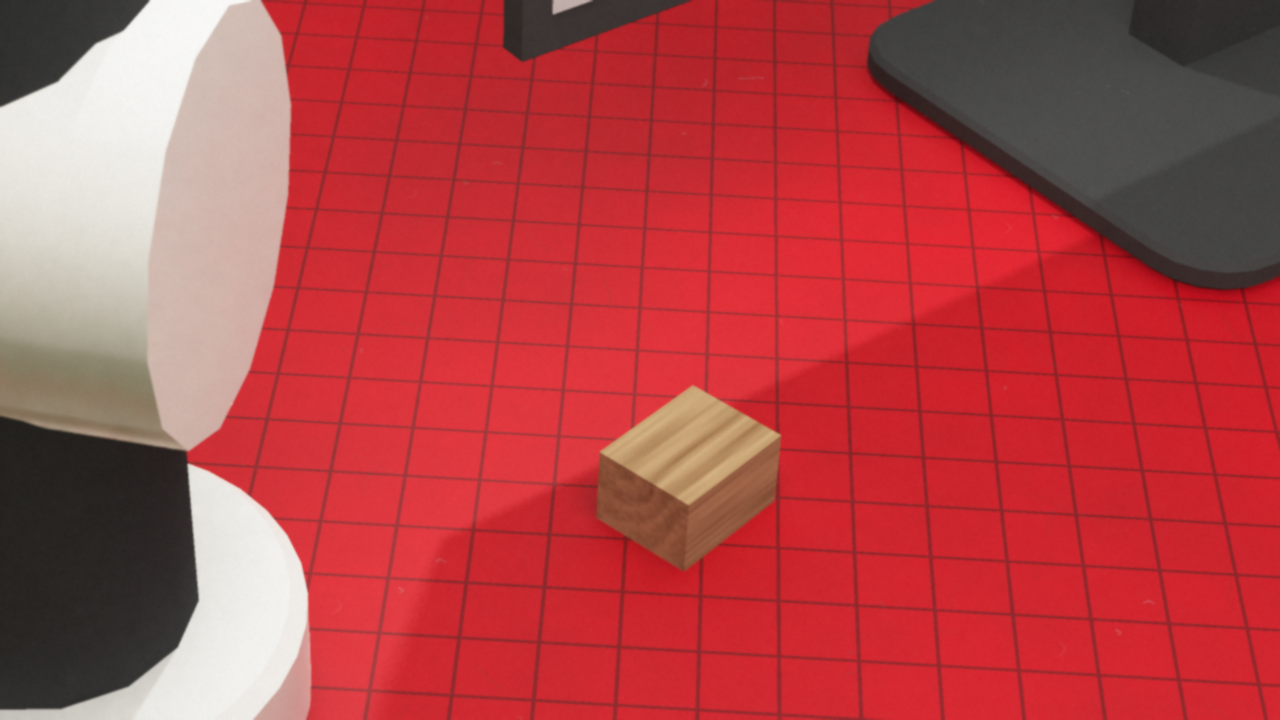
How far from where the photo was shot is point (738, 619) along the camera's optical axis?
65.8 centimetres

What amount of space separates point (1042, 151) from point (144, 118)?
0.397 meters

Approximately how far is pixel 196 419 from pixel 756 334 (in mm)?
257

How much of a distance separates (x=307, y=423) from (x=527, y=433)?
60 mm

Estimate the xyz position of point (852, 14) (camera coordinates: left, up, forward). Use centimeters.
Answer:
(-7.3, 11.9, 89.4)

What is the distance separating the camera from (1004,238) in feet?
2.603

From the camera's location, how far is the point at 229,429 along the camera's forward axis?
70.7cm

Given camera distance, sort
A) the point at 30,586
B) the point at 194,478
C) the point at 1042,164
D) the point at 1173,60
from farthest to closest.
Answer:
the point at 1173,60, the point at 1042,164, the point at 194,478, the point at 30,586

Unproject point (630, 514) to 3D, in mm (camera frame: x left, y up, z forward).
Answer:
(2, -40, 674)

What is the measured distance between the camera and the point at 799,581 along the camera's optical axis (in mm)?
670

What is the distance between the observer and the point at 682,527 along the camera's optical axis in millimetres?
662

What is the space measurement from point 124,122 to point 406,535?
21.7 cm

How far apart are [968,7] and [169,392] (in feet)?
1.463

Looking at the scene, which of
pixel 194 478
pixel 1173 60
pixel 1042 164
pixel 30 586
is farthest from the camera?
pixel 1173 60

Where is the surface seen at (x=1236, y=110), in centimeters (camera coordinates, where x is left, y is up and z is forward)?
(-19.3, 8.1, 83.8)

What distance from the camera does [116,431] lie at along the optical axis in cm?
51.6

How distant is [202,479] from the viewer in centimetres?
63.7

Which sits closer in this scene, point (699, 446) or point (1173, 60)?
point (699, 446)

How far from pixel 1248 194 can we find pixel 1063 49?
9.4 centimetres

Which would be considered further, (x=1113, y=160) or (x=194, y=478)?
(x=1113, y=160)

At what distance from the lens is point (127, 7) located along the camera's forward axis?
49.4cm

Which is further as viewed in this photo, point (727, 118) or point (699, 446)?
point (727, 118)

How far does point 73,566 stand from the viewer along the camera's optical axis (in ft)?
1.814
